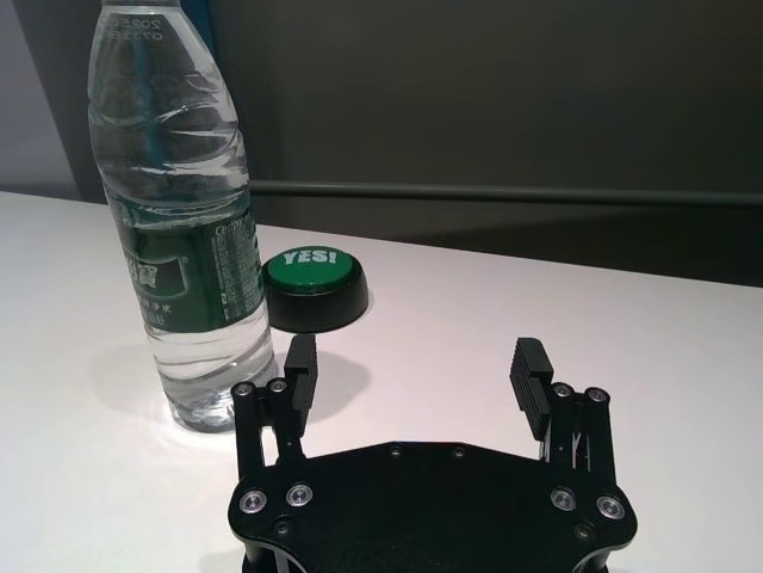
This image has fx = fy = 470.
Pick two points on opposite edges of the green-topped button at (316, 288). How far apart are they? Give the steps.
Physical size ~ 6.9 cm
Edge pixels: (310, 246), (323, 332)
Apparent size = sqrt((323 - 310)**2 + (332 - 246)**2) = 87 px
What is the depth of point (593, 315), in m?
0.36
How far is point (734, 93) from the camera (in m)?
0.78
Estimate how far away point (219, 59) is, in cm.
88.9
